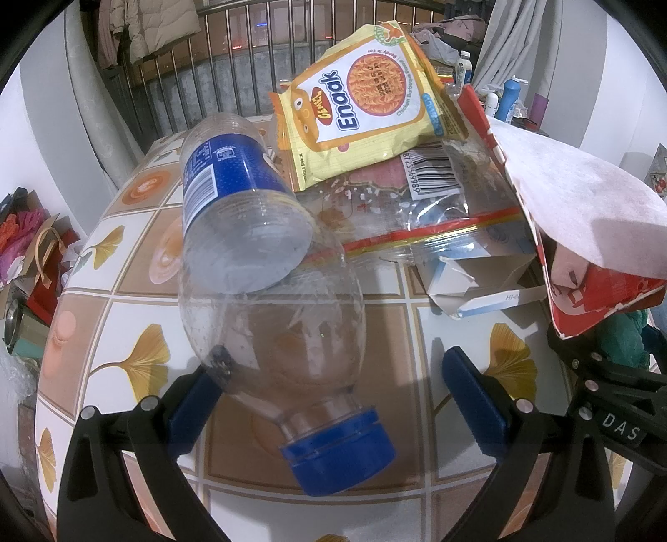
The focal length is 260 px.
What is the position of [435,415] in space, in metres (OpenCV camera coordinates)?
(0.047, 0.062, 0.099)

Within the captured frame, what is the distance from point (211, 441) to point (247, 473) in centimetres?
2.1

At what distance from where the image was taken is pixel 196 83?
1325 millimetres

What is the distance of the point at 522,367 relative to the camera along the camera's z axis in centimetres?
11.0

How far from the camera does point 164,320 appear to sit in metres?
0.124

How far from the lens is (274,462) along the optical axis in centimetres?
8.5

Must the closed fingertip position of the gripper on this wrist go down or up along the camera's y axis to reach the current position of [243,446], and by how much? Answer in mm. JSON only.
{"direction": "down", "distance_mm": 37}

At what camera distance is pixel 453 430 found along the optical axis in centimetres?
9.4

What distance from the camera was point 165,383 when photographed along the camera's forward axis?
0.336ft

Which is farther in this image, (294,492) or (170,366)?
(170,366)

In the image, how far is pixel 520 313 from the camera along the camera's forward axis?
12.9 cm

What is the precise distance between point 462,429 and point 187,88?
7.547 ft

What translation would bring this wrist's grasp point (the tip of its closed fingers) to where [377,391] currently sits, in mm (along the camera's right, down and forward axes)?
(20, 16, -25)

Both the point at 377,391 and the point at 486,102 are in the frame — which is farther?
the point at 486,102

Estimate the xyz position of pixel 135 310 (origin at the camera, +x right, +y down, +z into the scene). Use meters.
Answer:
(-0.124, 0.020, 0.127)

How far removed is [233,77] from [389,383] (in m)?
2.153

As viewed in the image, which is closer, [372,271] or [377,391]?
[377,391]

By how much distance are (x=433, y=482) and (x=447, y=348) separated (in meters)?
0.067

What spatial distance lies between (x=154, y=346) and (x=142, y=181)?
216 millimetres

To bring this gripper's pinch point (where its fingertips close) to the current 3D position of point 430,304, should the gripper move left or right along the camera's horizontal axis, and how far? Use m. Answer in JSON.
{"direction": "right", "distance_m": 0.054}

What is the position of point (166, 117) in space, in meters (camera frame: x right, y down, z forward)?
(-1.349, -1.320, 1.464)

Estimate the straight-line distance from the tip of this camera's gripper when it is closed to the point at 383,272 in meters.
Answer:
0.050

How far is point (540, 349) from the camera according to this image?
114 mm

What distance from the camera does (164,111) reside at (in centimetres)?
141.5

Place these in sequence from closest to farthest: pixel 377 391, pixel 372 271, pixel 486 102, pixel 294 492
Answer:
pixel 294 492 → pixel 377 391 → pixel 372 271 → pixel 486 102

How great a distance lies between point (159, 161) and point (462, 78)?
89.5cm

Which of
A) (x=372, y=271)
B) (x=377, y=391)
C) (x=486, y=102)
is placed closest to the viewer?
(x=377, y=391)
